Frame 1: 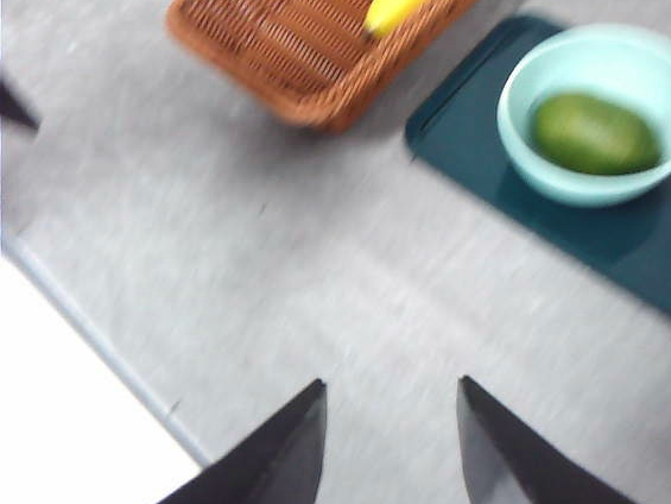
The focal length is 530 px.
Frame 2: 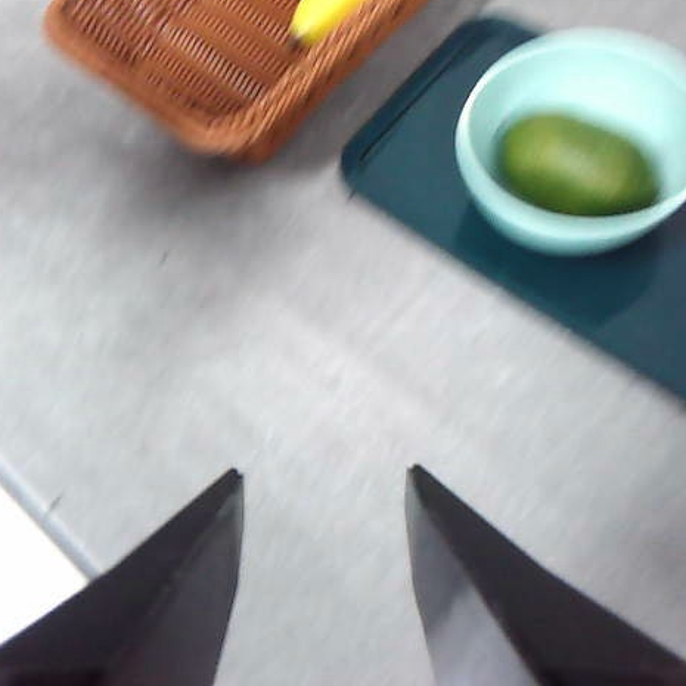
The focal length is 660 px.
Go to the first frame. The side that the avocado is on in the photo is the right.
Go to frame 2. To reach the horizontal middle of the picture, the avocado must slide left.
